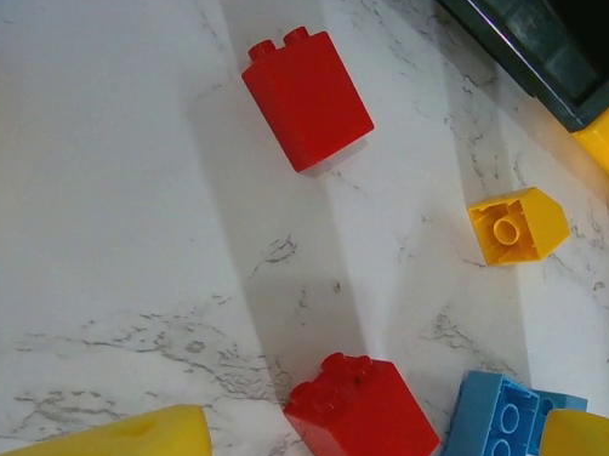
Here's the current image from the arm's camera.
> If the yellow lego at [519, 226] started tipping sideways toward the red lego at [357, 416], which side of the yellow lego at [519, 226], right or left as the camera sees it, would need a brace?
Left
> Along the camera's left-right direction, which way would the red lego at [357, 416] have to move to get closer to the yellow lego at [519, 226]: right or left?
Right
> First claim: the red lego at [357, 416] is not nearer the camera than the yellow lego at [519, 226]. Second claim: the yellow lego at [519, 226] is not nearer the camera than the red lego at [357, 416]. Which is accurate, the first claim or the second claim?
The second claim
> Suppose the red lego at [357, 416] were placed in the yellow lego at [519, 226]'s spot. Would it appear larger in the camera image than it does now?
No
